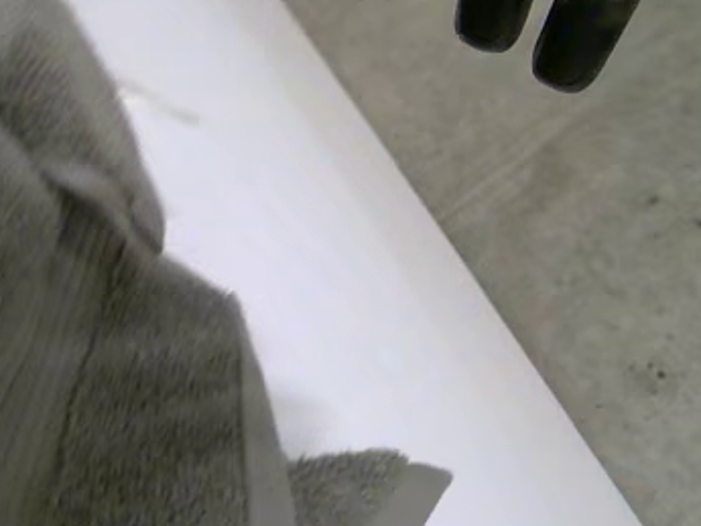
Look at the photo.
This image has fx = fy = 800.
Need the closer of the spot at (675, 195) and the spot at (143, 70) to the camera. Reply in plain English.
Of the spot at (675, 195) and the spot at (143, 70), the shallower in depth is the spot at (143, 70).

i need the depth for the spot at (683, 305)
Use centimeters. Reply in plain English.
Seen from the camera, the spot at (683, 305) lies at a depth of 63.8 cm.

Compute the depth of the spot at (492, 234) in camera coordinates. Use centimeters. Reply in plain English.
The range from the camera to the spot at (492, 234) is 71.3 cm.

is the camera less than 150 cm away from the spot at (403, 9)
Yep

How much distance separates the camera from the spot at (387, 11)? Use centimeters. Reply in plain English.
The camera is separated from the spot at (387, 11) by 78.0 cm.

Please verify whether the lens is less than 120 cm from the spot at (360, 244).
Yep

